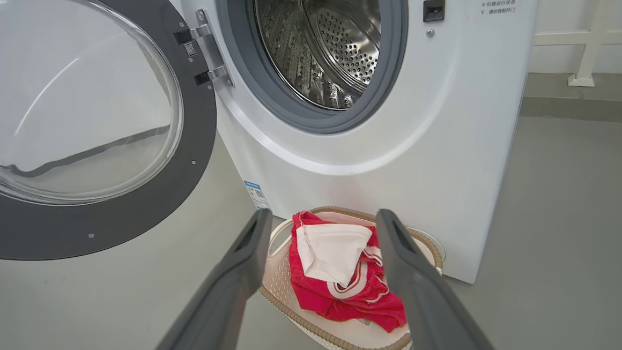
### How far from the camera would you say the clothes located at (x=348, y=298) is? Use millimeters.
475 millimeters

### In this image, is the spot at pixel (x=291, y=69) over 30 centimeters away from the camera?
yes

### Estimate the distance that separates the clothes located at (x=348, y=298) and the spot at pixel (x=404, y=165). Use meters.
0.262 meters

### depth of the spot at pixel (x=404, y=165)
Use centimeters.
41.6 centimeters

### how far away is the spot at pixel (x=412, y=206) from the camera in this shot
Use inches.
17.9 inches

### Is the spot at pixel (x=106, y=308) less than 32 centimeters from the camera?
no

